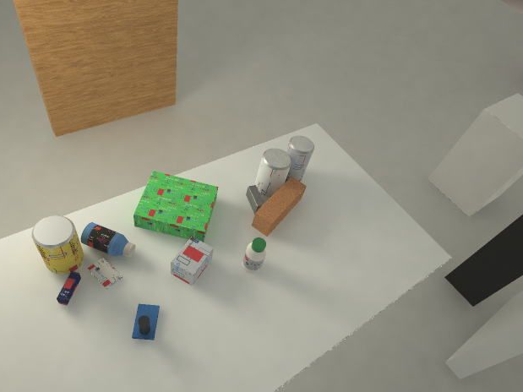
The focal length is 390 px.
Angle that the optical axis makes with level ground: 49 deg
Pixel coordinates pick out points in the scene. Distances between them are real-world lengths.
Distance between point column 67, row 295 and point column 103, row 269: 8.8cm
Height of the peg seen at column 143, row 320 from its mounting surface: 4.7cm
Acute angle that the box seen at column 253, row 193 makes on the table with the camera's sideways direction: 69 deg
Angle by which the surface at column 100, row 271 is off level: 0 deg
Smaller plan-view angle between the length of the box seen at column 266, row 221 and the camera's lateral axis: 55 deg
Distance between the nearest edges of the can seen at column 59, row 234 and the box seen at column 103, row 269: 1.6cm
